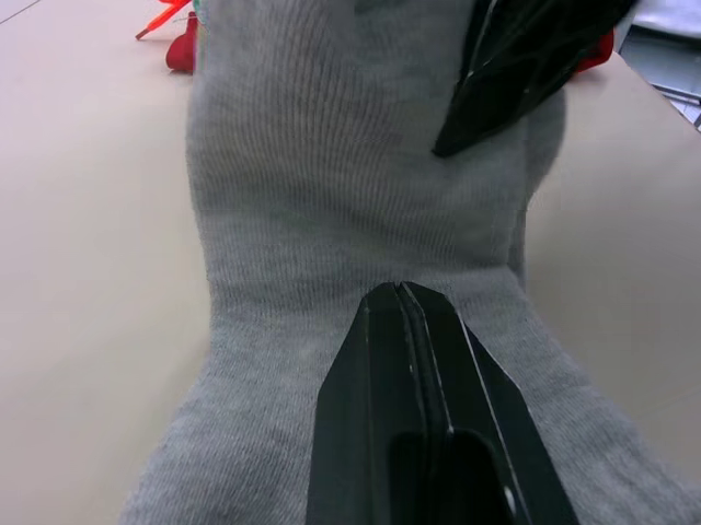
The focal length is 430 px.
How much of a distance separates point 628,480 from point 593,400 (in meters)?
0.015

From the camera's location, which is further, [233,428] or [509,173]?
[509,173]

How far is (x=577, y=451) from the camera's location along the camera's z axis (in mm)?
73

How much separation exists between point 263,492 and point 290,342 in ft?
0.108

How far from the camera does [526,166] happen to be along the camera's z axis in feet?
0.370

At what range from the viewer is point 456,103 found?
89 mm

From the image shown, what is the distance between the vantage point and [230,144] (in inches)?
3.72

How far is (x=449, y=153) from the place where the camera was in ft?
0.324

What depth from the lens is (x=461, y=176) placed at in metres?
0.103

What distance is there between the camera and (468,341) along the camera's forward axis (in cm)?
6.8

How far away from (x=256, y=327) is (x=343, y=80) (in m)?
0.057

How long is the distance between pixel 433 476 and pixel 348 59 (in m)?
0.077

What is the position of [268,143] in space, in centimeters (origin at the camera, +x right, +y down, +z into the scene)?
(-1.8, -2.6, 9.5)

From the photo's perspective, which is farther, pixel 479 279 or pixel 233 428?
pixel 479 279

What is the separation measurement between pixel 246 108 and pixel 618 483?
0.097m

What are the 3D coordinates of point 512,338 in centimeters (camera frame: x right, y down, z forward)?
(3.7, 1.8, 9.8)

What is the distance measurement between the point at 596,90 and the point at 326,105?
0.210m

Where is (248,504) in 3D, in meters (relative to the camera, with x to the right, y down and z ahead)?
(-0.016, 0.039, 0.068)

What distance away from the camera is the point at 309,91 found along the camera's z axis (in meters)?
0.090

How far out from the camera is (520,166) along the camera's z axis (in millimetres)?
110
